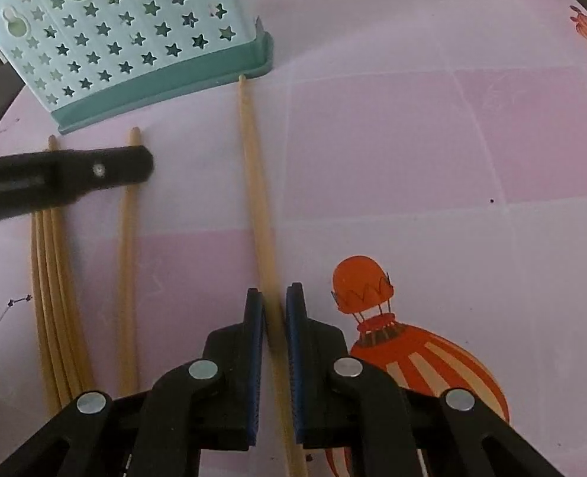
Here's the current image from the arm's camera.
Q1. What distance is the surface at column 44, row 116 from the camera at? Reply in plain English.
A1. The surface at column 44, row 116 appears at a camera distance of 27.5cm.

Q2. How far apart are the mint-green utensil holder located at column 122, row 27 and the single chopstick located at column 128, row 258 in real space, point to point? Reply in plain English.
A2. The vector from the mint-green utensil holder located at column 122, row 27 to the single chopstick located at column 128, row 258 has a length of 14.1cm.

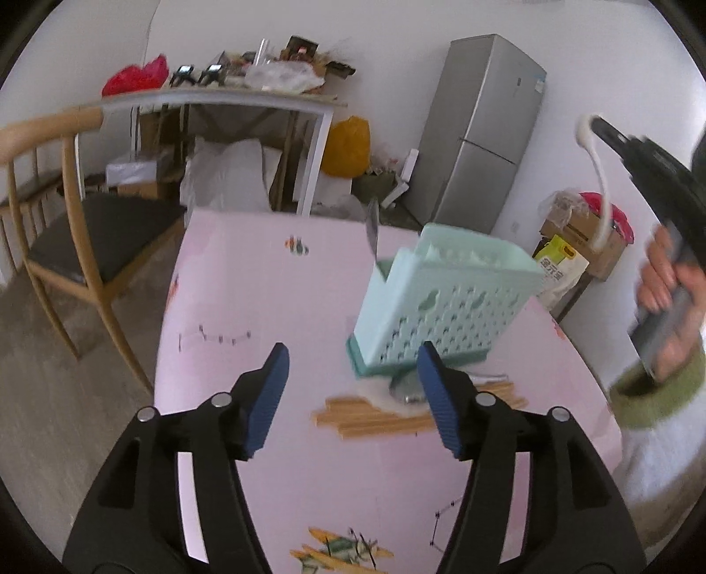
Q3. What distance is the green basket located at column 446, row 304 from the camera at? Reply in plain English.
A3. The green basket located at column 446, row 304 appears at a camera distance of 21.7cm.

Q4. How far apart are the green basket located at column 446, row 304 and the surface at column 182, row 83 in real space, point to point? Reply in plain English.
A4. The vector from the green basket located at column 446, row 304 to the surface at column 182, row 83 has a length of 157.9cm.

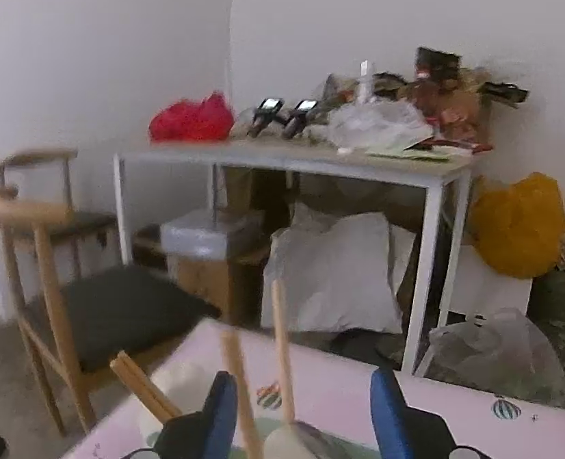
Q5. What distance is the surface at column 322, row 29 from the camera at? Reply in plain English.
A5. The surface at column 322, row 29 appears at a camera distance of 217.9cm.

Q6. How far apart are the surface at column 542, row 50 and the surface at column 70, row 209 in real space, point to point? Reply in plain English.
A6. The vector from the surface at column 542, row 50 to the surface at column 70, row 209 has a length of 204.2cm.

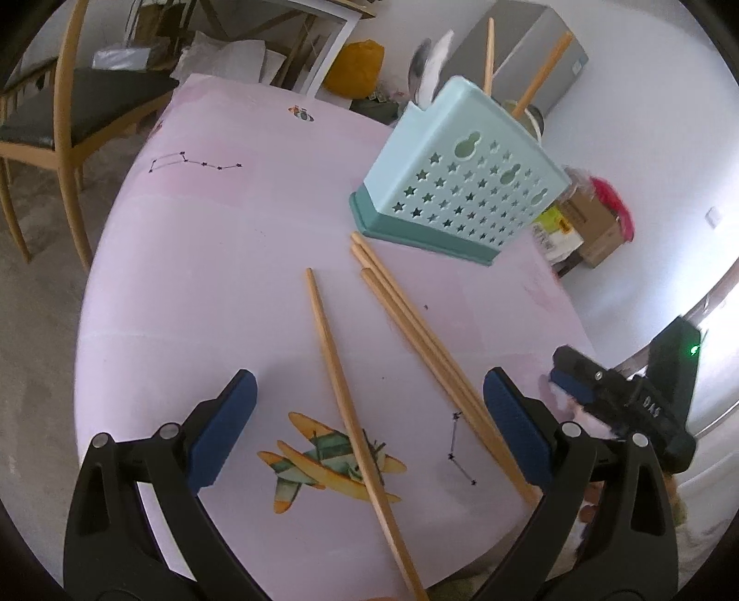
Q7. What distance is the holder located at column 457, row 185 from the camera at? Reply in plain English.
A7. The holder located at column 457, row 185 appears at a camera distance of 20.6cm.

Q8. How far apart are the spoon located at column 423, row 65 and the surface at column 260, row 523 in real space, point to point? Reply in plain English.
A8. The vector from the spoon located at column 423, row 65 to the surface at column 260, row 523 has a length of 26.9cm.

